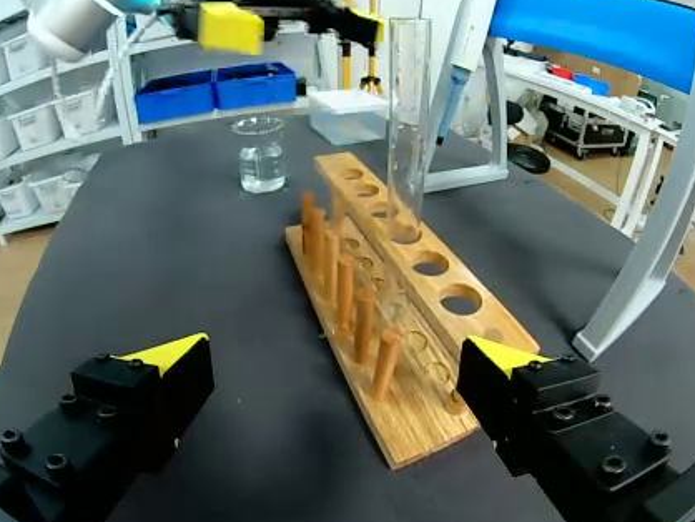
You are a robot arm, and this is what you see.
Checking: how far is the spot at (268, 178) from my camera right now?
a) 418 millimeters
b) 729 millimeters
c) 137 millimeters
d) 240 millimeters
a)
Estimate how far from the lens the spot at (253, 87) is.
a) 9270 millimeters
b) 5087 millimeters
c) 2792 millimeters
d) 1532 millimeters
d)
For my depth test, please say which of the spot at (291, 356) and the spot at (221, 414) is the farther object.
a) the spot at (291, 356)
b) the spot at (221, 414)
a)
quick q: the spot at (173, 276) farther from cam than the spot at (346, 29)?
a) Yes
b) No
a)
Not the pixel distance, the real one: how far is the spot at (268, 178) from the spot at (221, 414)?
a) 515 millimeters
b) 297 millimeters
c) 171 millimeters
b)
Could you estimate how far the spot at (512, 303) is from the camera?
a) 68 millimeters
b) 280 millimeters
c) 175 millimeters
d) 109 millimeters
b)
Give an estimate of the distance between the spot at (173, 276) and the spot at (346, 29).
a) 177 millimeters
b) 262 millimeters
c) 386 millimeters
b)
